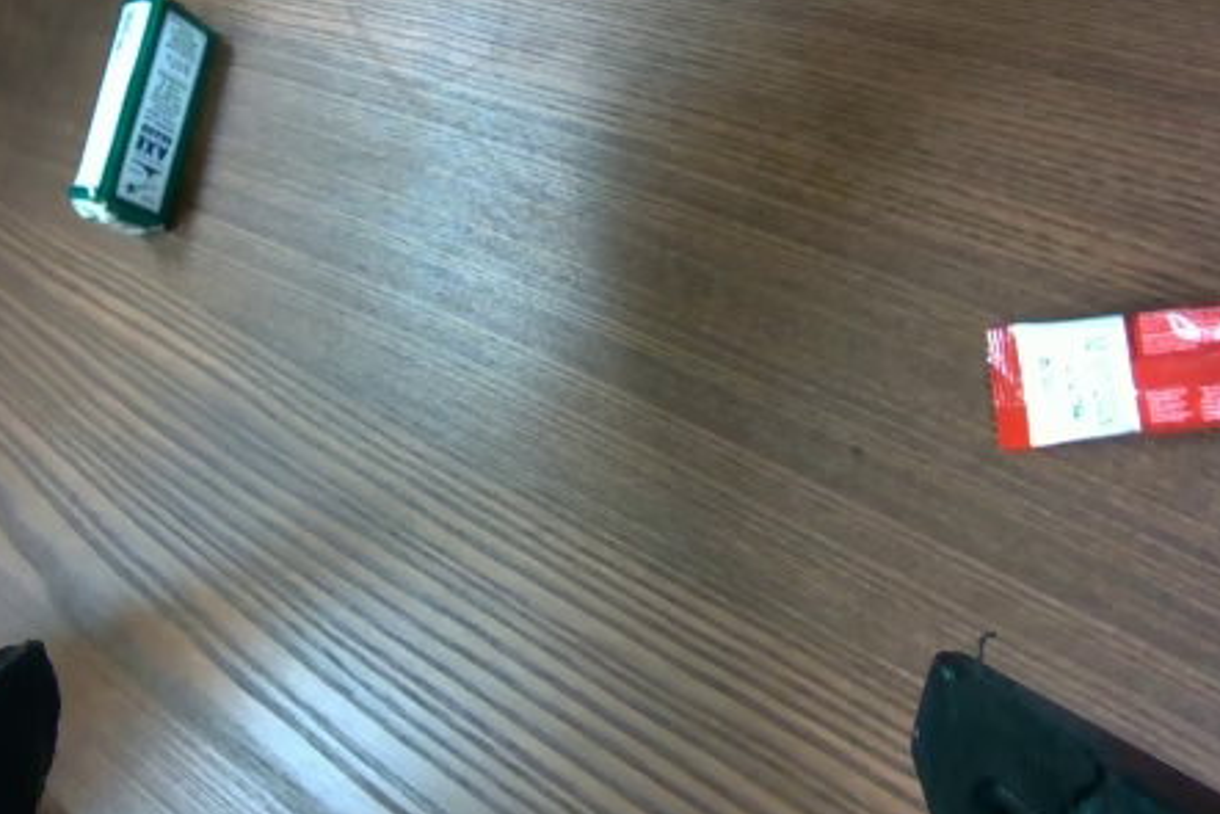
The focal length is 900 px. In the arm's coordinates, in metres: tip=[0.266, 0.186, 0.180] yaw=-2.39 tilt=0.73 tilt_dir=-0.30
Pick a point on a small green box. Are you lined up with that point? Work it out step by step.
Small green box: at (158, 62)
Going straight down, the gripper lands at: (745, 592)
Error right in the picture ≈ -0.229 m
Error up in the picture ≈ 0.212 m
Picture right, in the arm's axes = (cos(yaw), sin(yaw)) = (cos(-2.39), sin(-2.39)) = (-0.731, -0.683)
Picture up, in the arm's axes = (-sin(yaw), cos(yaw)) = (0.683, -0.731)
Move = error right × picture right + error up × picture up = -0.229 × (-0.731, -0.683) + 0.212 × (0.683, -0.731) = (0.312, 0.001) m
New position = tip + move = (0.266, 0.186) + (0.312, 0.001) = (0.578, 0.187) m
Distance to move = √(0.312² + 0.001²) = 0.312 m
Lined up (within 0.02 m)? 0.312 ≥ 0.02, so no
